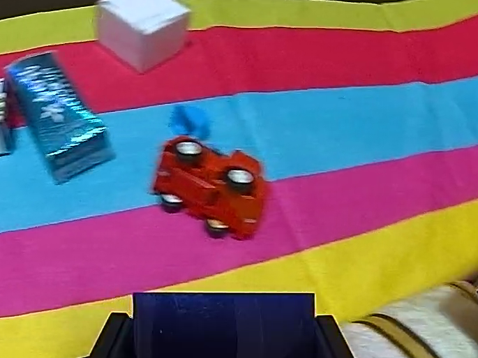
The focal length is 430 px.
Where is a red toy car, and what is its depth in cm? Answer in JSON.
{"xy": [212, 185], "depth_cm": 19.1}
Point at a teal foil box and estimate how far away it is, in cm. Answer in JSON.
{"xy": [58, 115], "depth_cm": 19.4}
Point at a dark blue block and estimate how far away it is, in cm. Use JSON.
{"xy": [223, 342], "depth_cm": 10.2}
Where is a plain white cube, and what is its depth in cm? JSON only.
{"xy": [142, 23], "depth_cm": 22.9}
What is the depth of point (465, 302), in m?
0.191
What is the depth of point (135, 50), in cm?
24.0
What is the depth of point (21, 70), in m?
0.202
